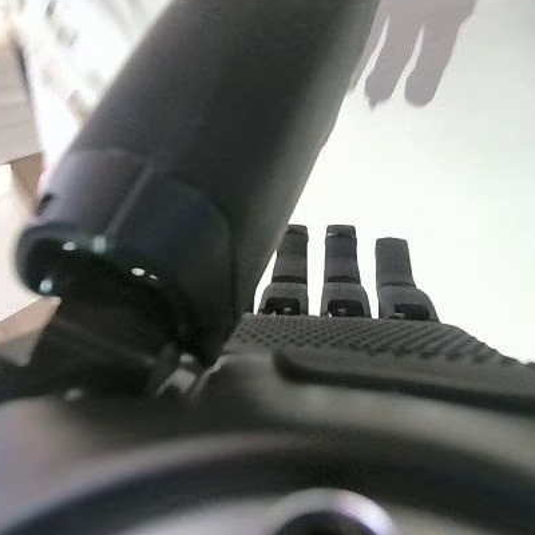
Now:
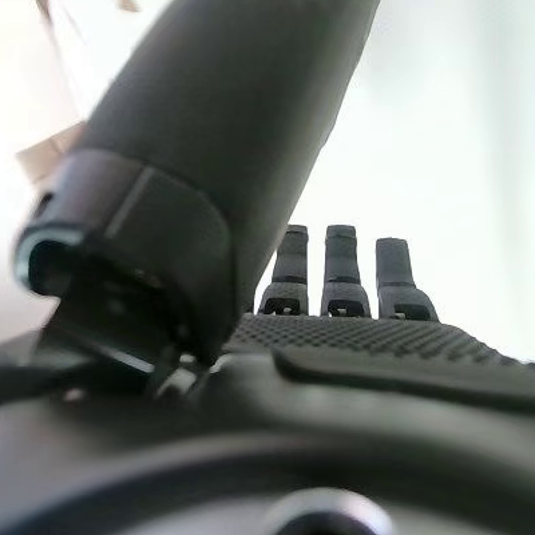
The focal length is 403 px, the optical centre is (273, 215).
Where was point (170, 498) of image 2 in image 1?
on the gripper
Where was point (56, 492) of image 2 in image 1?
on the gripper
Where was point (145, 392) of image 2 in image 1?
on the gripper
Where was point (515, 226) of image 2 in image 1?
out of view
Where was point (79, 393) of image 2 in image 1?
on the gripper
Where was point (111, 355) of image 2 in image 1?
on the gripper
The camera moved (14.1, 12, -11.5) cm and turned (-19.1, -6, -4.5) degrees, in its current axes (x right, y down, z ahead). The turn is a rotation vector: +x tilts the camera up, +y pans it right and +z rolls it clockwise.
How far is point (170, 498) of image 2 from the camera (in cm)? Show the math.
In image 1: it moves with the camera, so can't triangulate
Estimated depth ≈ 4.5 cm
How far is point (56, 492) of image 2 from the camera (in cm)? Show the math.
In image 1: it moves with the camera, so can't triangulate
Estimated depth ≈ 4.4 cm
